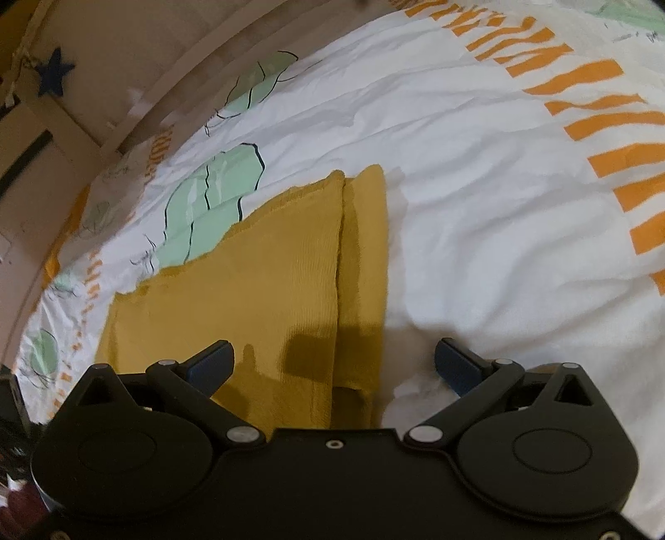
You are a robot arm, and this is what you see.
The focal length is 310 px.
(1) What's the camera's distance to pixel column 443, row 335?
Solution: About 13 centimeters
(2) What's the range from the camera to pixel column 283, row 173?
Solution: About 28 centimeters
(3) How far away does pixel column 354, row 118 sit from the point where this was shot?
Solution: About 26 centimeters
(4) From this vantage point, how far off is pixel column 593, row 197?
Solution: About 11 centimeters
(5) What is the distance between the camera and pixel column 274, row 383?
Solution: About 15 centimeters
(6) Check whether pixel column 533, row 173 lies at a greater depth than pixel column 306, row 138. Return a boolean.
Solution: False
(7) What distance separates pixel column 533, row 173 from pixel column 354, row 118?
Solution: About 18 centimeters
